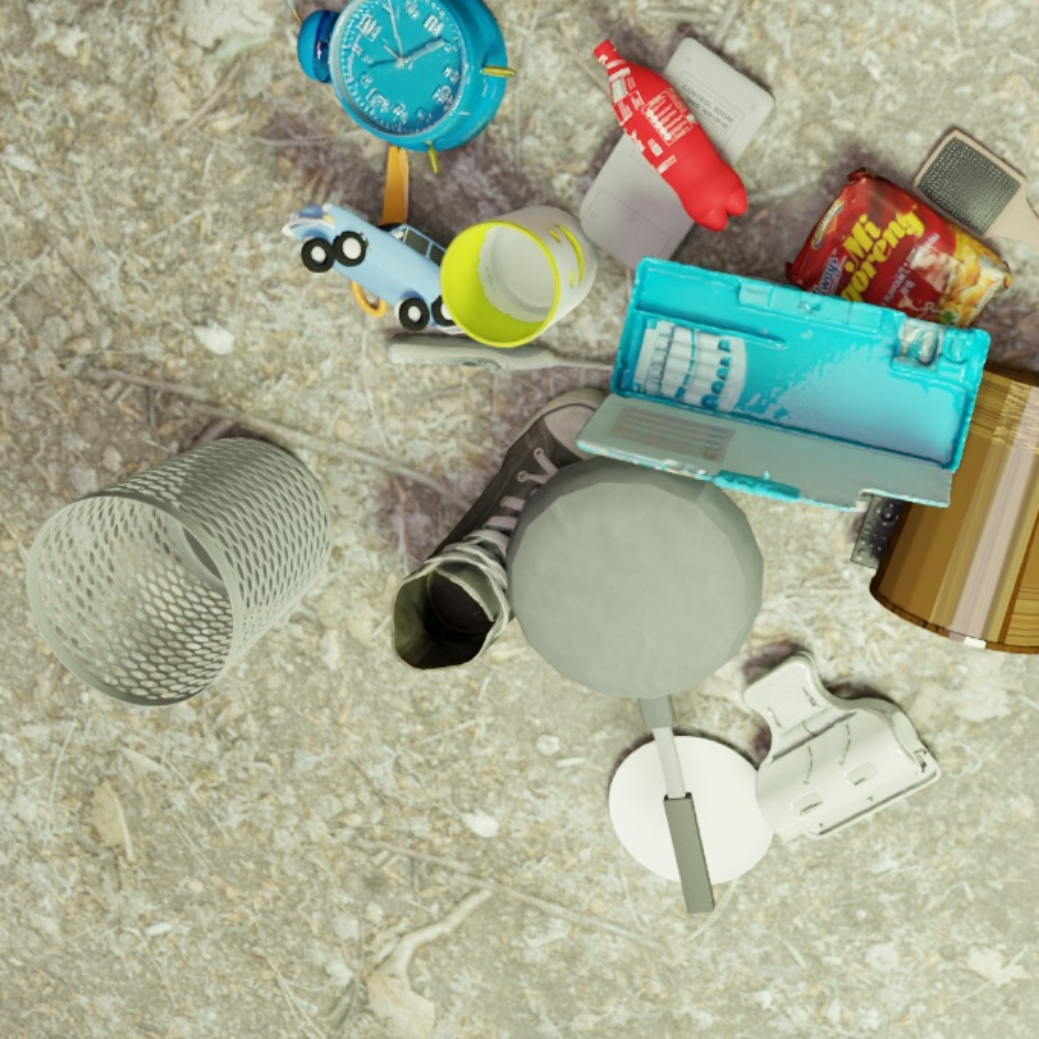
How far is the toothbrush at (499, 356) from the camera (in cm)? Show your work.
Opposite edges: (386, 349), (610, 363)
True span parallel to the image plane ~ 16.5 cm
Span in pixels = sqrt((610 - 386)**2 + (363 - 349)**2) = 224 px
Focal length ~ 1400 px
Depth = focal length * true span / span in pixels = 1400 * 16.5 / 224 = 103.1 cm
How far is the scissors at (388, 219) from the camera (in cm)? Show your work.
Opposite edges: (402, 148), (365, 313)
True span parallel to the image plane ~ 12.2 cm
Span in pixels = sqrt((402 - 365)**2 + (313 - 148)**2) = 169 px
Depth = focal length * true span / span in pixels = 1400 * 12.2 / 169 = 101.1 cm
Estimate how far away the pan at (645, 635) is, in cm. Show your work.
Opposite edges: (570, 464), (757, 863)
True span parallel to the image plane ~ 30.5 cm
Span in pixels = sqrt((757 - 570)**2 + (863 - 464)**2) = 441 px
Depth = focal length * true span / span in pixels = 1400 * 30.5 / 441 = 96.8 cm
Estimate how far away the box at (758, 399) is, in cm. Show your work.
Opposite edges: (615, 354), (967, 435)
True span parallel to the image plane ~ 22.5 cm
Span in pixels = sqrt((967 - 615)**2 + (435 - 354)**2) = 361 px
Depth = focal length * true span / span in pixels = 1400 * 22.5 / 361 = 87.3 cm
